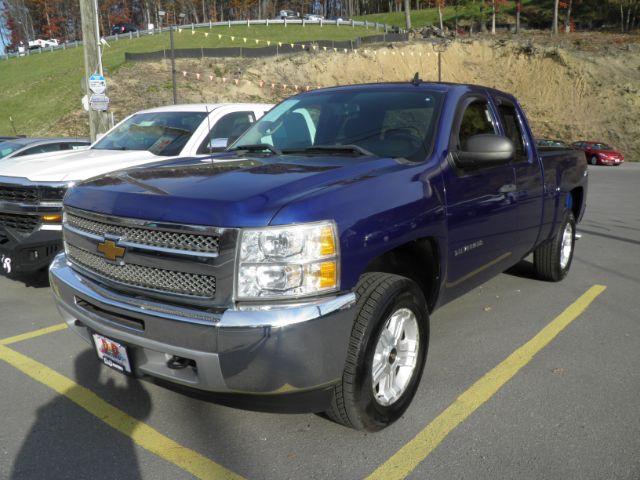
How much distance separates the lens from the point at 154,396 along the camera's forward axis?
11.6ft

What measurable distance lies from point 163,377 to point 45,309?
3.17 meters

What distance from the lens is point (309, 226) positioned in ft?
8.24

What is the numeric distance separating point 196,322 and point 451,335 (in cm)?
263

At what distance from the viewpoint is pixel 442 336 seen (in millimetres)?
4539

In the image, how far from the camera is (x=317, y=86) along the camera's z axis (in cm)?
4559

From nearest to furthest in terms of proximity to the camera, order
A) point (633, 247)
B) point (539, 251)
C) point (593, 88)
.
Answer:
point (539, 251) < point (633, 247) < point (593, 88)

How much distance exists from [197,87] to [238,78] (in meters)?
3.35

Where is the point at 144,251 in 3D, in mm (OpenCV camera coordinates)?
(-832, 55, 2725)

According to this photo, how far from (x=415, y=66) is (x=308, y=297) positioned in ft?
173

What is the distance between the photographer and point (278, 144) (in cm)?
417

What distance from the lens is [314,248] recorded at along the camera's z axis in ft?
8.30

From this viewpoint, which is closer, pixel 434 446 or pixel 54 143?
pixel 434 446

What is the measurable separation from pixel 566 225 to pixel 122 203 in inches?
185

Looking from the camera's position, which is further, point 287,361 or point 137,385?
point 137,385

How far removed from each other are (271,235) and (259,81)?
1671 inches

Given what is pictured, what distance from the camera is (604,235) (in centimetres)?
918

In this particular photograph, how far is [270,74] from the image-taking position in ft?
145

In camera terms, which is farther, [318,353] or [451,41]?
[451,41]

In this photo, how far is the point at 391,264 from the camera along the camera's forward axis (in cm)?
331

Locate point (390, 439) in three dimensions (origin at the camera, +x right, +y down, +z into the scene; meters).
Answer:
(0.37, 1.06, 3.06)

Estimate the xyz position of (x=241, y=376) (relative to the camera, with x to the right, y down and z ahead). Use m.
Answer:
(-0.34, 0.59, 2.49)

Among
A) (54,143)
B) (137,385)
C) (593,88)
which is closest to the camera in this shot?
(137,385)
